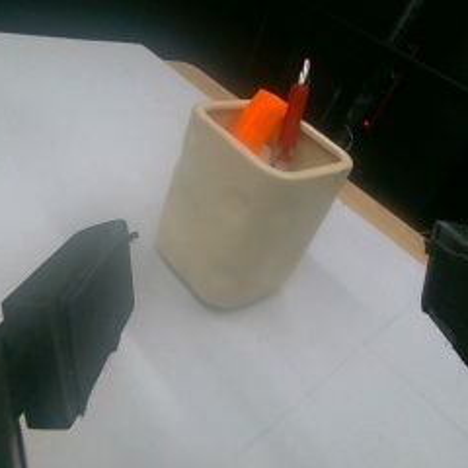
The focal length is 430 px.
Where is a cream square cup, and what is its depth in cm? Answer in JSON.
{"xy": [246, 209], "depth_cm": 22.1}
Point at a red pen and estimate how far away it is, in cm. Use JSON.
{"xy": [299, 92], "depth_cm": 26.3}
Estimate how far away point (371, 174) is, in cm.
192.7
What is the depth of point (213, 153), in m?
0.227
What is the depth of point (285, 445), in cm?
21.7
